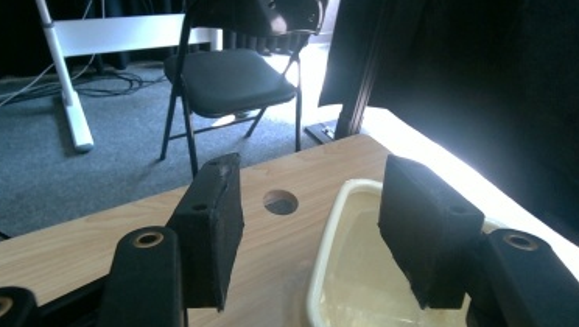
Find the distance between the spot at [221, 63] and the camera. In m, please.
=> 1.17 metres
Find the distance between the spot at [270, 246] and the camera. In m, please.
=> 0.41 metres
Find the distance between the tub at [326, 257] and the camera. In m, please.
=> 0.23 metres
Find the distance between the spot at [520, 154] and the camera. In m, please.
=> 1.16 metres
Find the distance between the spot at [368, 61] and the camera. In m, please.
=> 1.39 metres
